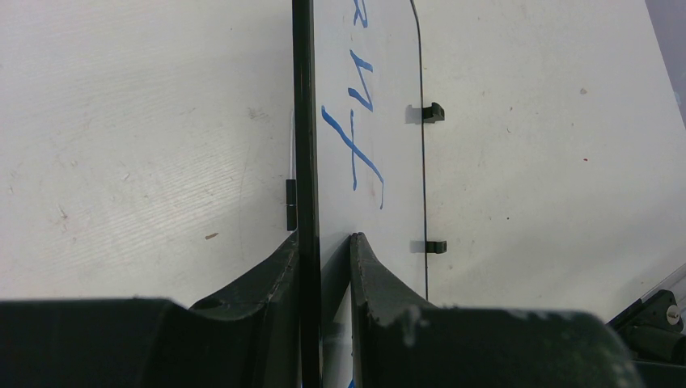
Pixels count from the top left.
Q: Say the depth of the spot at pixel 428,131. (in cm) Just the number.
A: 41.7
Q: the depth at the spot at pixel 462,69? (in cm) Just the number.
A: 43.2
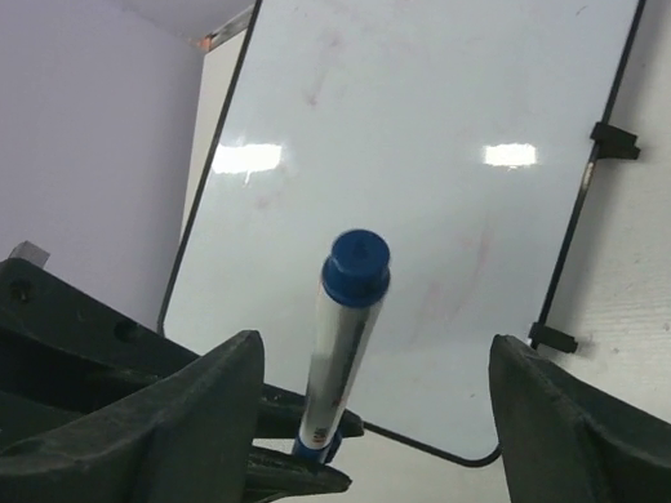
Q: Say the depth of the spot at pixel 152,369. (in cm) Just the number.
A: 18.5
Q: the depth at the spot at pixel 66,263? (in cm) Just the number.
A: 83.1
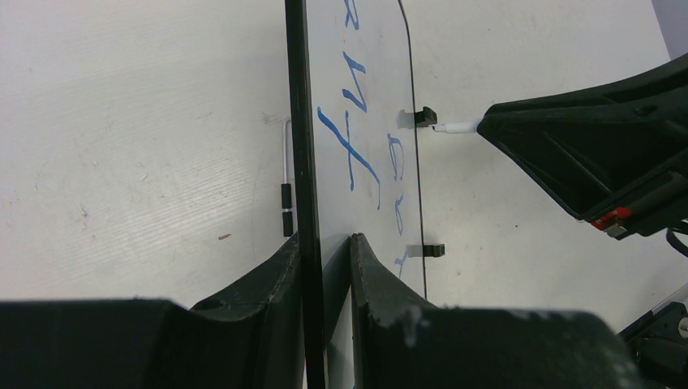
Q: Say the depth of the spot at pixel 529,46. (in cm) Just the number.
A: 46.6
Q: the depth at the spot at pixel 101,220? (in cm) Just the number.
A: 32.1
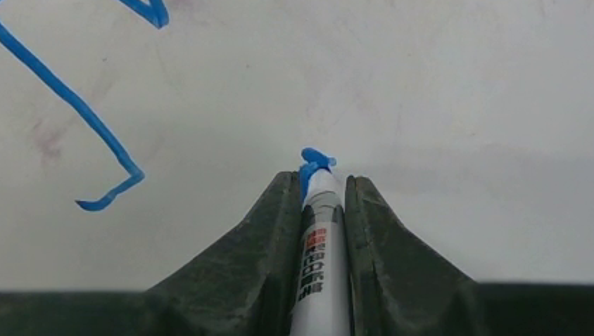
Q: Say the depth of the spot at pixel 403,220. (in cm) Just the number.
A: 19.2
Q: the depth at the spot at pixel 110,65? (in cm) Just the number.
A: 15.8
